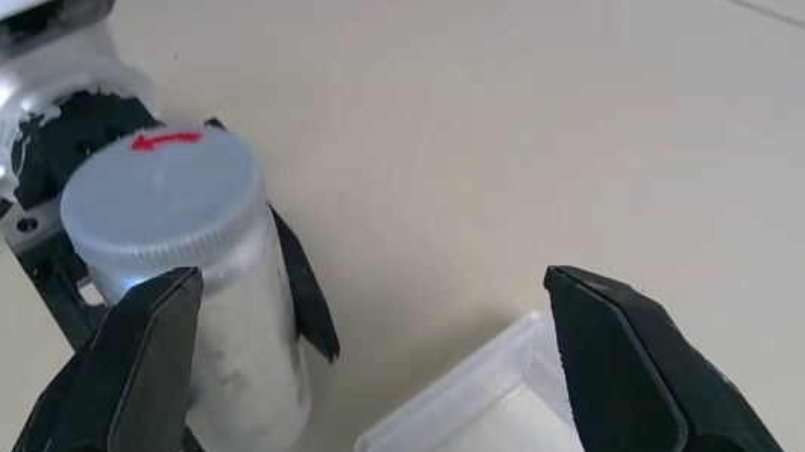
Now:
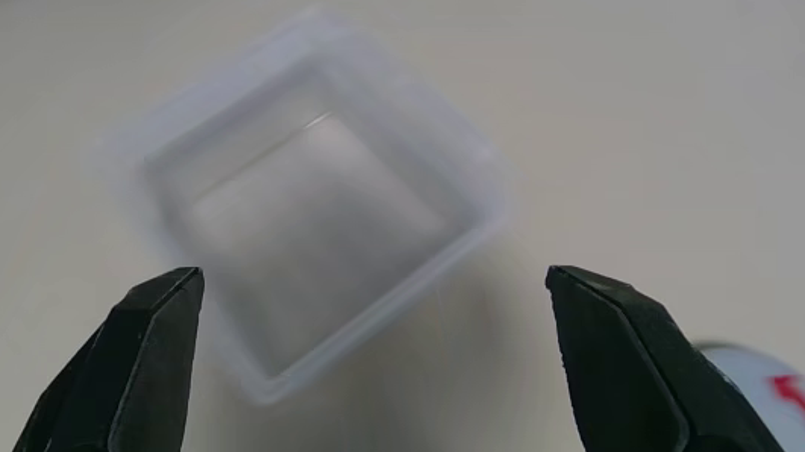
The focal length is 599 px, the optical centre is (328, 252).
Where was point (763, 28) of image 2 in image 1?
out of view
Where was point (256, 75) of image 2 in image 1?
[476, 377]
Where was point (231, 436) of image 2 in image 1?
out of view
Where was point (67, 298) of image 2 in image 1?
out of view
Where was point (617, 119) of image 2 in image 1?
out of view
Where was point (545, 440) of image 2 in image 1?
out of view
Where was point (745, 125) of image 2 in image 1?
out of view
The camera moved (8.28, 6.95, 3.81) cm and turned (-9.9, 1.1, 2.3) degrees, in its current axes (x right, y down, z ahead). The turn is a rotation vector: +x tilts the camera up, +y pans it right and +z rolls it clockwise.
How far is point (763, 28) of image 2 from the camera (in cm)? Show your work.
Same point in image 1: out of view, so can't triangulate
Depth: about 20.7 cm
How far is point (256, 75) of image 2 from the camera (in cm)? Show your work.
Same point in image 1: (476, 377)
Lens distortion: small
Without the rotation = (476, 377) rotated by (9.9, -1.1, -2.3) degrees = (464, 266)
Parallax in x = 464 - 256 = 208 px
Pixels from centre = 464 - 328 = 136 px
Depth = (focal length * move right - pixels from centre * move ahead) / parallax = (599 * 8.28 - 136 * 3.81) / 208 = (4959.72 - 518.16) / 208 = 4441.56 / 208 = 21.4 cm
